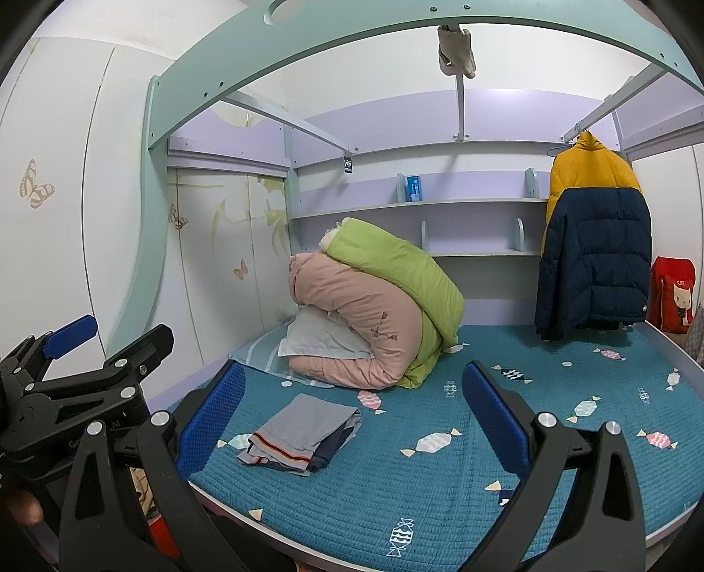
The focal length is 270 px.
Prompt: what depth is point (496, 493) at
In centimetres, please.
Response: 39.2

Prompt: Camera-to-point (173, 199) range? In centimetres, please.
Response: 81.2

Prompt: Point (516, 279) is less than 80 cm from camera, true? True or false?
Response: false

